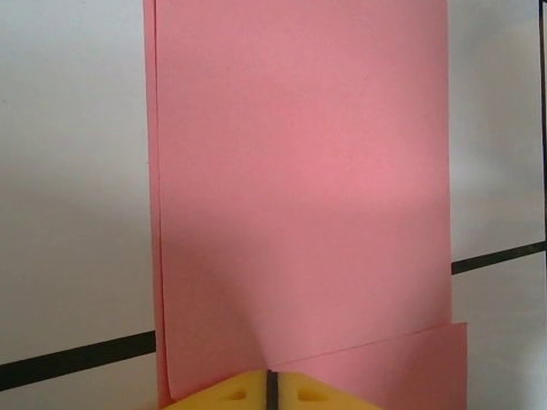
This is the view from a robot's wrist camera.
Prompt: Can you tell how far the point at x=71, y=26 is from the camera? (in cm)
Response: 7.4 centimeters

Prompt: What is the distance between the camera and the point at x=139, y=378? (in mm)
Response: 78 millimeters

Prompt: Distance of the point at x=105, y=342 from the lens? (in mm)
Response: 75 millimeters

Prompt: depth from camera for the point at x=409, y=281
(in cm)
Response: 12.7 centimeters

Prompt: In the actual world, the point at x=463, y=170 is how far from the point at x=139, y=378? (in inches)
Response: 4.6 inches

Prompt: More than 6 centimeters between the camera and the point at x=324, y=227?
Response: yep

